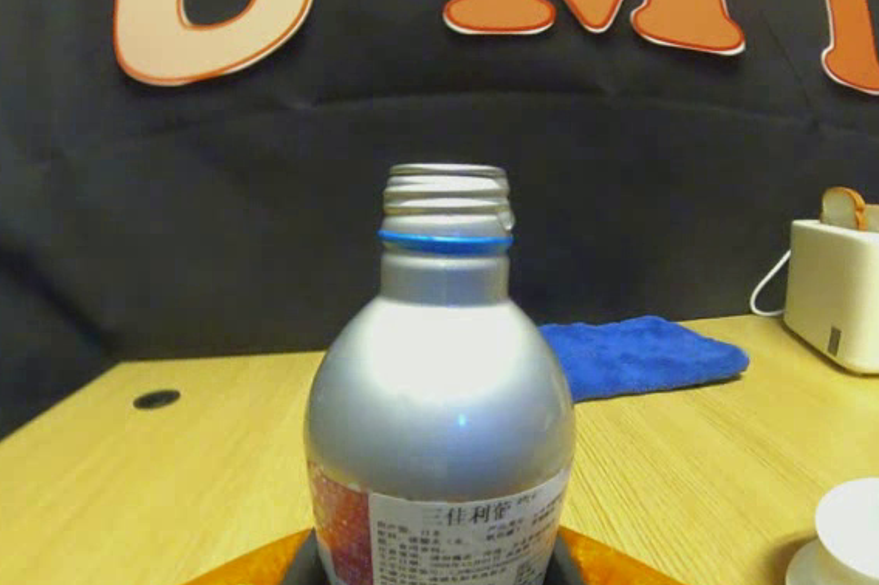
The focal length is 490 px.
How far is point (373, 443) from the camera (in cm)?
8.8
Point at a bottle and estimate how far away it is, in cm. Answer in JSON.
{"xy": [440, 407], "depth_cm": 8.6}
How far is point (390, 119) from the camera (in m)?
0.467
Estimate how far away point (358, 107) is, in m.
0.459
